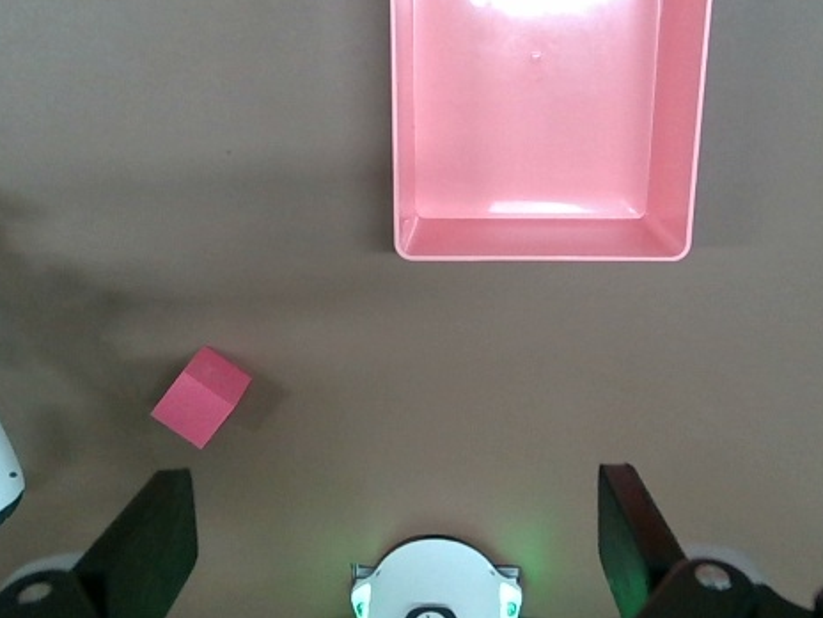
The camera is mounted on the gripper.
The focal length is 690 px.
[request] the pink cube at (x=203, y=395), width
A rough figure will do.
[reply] 8 centimetres wide.
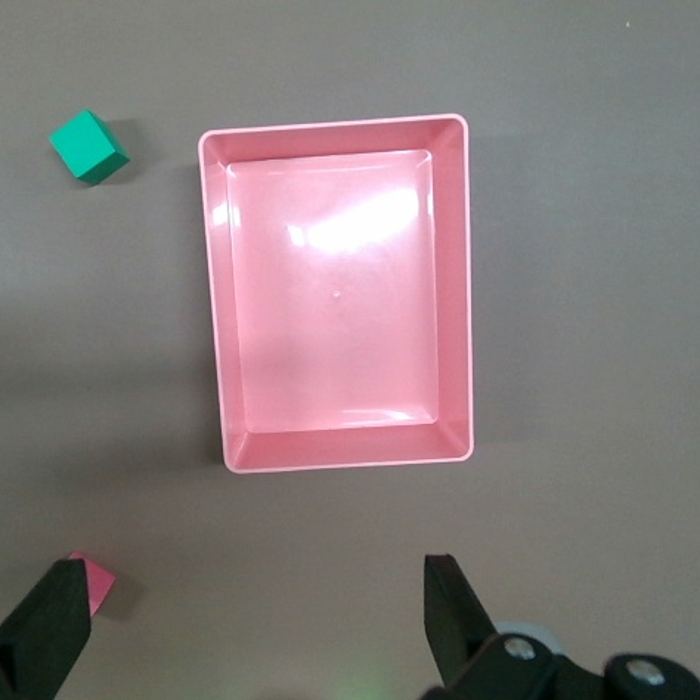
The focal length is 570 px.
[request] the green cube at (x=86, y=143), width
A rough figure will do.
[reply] 5 centimetres wide.
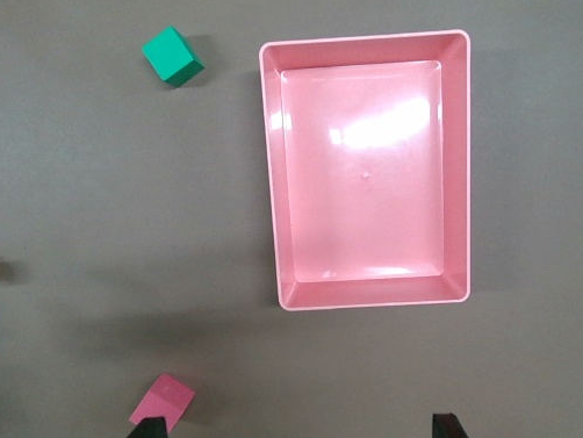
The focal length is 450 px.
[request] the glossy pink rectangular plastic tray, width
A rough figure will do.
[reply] 25 centimetres wide.
